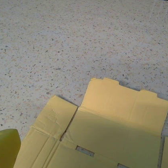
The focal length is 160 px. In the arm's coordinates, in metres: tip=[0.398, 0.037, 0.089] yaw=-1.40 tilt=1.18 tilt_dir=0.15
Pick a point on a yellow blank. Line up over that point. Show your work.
Yellow blank: pixel (119, 117)
Where the gripper would land: (93, 166)
Error right in the image ≈ 0.030 m
Error up in the image ≈ 0.052 m
Image right, in the arm's axes = (cos(yaw), sin(yaw)) = (cos(-1.40), sin(-1.40)) = (0.170, -0.985)
Image up, in the arm's axes = (-sin(yaw), cos(yaw)) = (0.985, 0.170)
Move = error right * image right + error up * image up = 0.030 * (0.170, -0.985) + 0.052 * (0.985, 0.170) = (0.056, -0.021) m
New position = tip + move = (0.398, 0.037) + (0.056, -0.021) = (0.454, 0.016) m
Length of the move = sqrt(0.056^2 + (-0.021)^2) = 0.060 m
Lined up before the move (within 0.02 m)? 0.060 >= 0.02, so no
